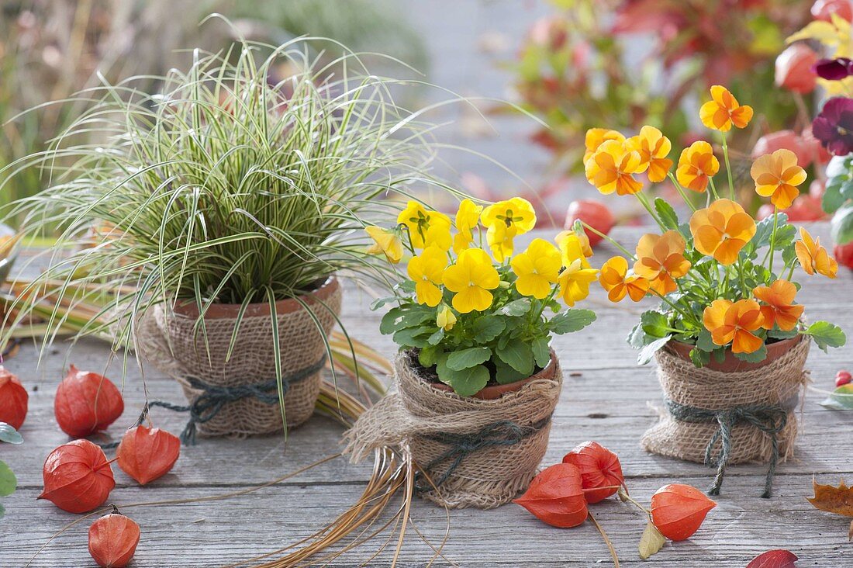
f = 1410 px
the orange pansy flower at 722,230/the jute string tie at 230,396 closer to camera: the orange pansy flower
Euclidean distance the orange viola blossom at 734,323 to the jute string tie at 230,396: 40.3 cm
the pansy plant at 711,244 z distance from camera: 97.3 cm
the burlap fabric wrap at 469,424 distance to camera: 101.6 cm
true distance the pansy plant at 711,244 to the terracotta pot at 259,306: 35.5 cm
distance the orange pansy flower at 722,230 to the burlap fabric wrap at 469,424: 22.5 cm
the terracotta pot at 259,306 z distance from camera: 110.4 cm
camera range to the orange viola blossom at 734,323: 98.4 cm
